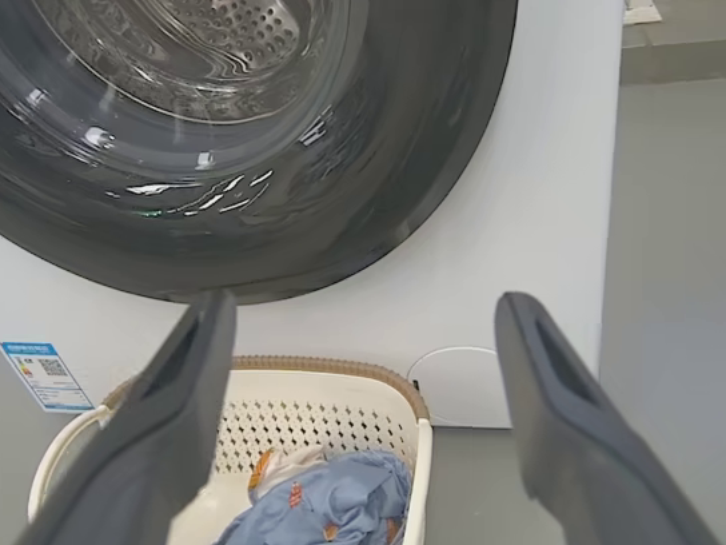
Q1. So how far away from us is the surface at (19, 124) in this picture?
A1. about 46.9 cm

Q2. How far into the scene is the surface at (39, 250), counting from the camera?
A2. about 51.0 cm

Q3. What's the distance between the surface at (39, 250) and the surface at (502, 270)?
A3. about 35.7 cm

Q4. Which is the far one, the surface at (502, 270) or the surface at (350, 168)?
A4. the surface at (502, 270)

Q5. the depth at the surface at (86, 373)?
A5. about 66.5 cm

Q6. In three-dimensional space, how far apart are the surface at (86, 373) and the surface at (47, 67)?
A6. about 32.1 cm

